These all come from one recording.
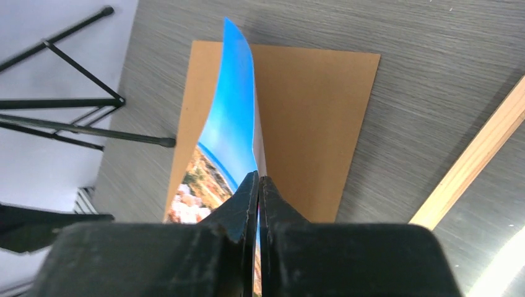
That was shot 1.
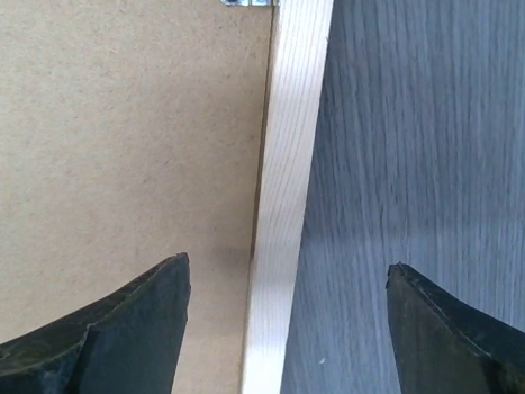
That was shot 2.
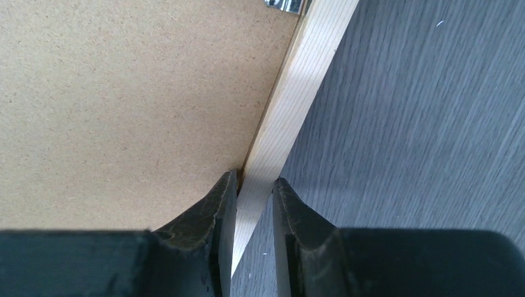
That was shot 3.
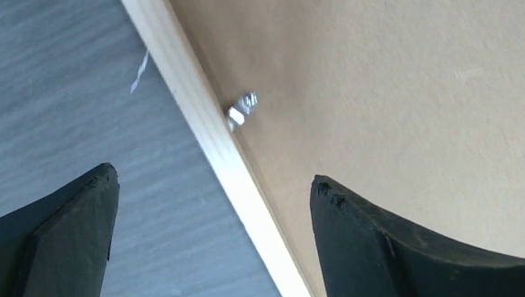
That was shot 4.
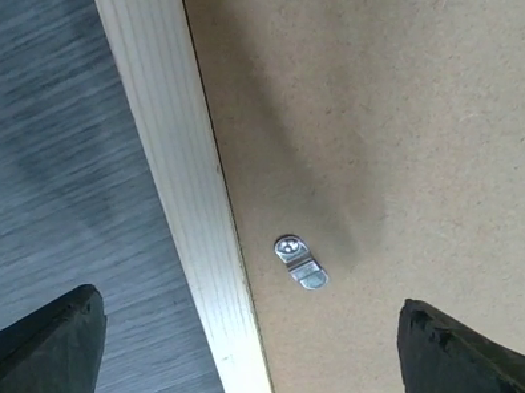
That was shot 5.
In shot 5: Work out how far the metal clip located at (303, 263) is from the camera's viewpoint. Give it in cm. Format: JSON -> {"estimate_cm": 17.3}
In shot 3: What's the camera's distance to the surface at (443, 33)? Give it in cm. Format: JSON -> {"estimate_cm": 13.0}
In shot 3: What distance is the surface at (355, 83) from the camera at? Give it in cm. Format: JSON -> {"estimate_cm": 14.0}
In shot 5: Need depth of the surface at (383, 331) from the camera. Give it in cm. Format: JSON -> {"estimate_cm": 19.9}
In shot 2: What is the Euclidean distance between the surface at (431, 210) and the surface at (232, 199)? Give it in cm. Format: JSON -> {"estimate_cm": 7.4}
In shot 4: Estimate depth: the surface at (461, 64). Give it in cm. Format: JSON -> {"estimate_cm": 18.7}
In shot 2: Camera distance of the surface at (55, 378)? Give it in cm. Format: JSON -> {"estimate_cm": 6.9}
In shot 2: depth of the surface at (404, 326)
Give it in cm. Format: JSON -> {"estimate_cm": 12.1}
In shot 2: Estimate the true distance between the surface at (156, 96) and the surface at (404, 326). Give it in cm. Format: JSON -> {"estimate_cm": 10.6}
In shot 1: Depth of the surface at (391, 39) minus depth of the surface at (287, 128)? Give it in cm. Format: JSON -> {"estimate_cm": -7.1}
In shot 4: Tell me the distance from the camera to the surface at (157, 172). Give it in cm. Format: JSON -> {"estimate_cm": 20.4}
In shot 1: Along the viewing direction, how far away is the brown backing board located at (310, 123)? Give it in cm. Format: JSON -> {"estimate_cm": 32.9}
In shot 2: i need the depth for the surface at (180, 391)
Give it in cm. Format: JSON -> {"estimate_cm": 20.3}
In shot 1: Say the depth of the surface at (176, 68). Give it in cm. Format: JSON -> {"estimate_cm": 47.8}
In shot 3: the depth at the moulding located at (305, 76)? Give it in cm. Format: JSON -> {"estimate_cm": 12.6}
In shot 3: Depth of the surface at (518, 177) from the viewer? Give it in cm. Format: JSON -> {"estimate_cm": 16.5}
